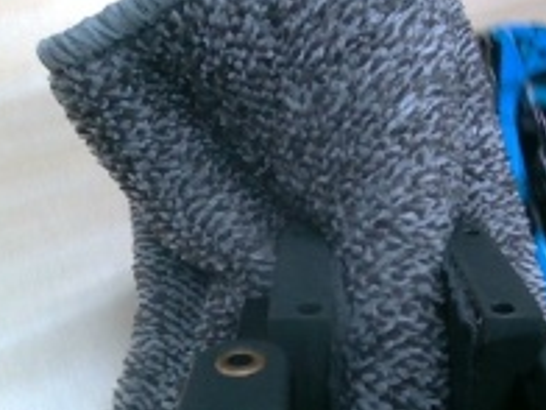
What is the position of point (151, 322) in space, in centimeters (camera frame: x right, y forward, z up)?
(-1.9, 9.7, -1.9)

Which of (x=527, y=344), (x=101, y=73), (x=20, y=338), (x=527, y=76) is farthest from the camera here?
(x=527, y=76)

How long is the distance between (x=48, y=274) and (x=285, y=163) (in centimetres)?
11.7

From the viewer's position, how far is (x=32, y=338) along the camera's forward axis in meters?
0.167

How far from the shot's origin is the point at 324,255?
0.078m

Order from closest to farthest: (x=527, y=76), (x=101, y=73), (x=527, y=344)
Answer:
(x=527, y=344) → (x=101, y=73) → (x=527, y=76)

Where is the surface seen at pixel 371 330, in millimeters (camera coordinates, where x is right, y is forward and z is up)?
(13, 75, -16)

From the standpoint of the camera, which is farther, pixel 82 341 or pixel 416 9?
pixel 82 341

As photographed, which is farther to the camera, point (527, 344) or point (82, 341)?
point (82, 341)

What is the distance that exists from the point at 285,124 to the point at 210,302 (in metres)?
0.030

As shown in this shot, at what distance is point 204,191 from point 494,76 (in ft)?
0.522

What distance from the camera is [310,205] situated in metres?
0.083

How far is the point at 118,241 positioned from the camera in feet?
0.607

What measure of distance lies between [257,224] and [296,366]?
27 mm

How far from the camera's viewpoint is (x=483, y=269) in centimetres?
7.3

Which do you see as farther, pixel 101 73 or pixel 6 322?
pixel 6 322

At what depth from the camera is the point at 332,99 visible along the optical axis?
7.8 cm

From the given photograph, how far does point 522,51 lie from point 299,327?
0.196 meters

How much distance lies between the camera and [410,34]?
0.079m

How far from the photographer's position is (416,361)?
74 mm

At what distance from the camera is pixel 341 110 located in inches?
3.09

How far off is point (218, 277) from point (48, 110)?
136 millimetres

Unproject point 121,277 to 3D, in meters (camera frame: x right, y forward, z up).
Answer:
(-0.044, 0.180, -0.021)
